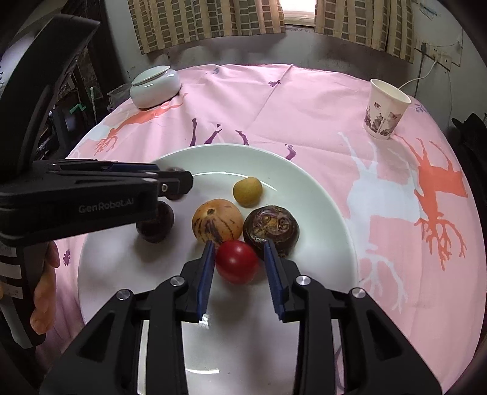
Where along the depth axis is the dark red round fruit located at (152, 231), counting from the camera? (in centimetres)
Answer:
Roughly 15.7 centimetres from the viewpoint.
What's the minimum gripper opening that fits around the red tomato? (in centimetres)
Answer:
It's about 3.0 centimetres across.
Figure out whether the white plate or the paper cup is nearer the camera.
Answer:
The white plate is closer.
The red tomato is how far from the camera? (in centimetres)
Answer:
Roughly 11.2 centimetres.
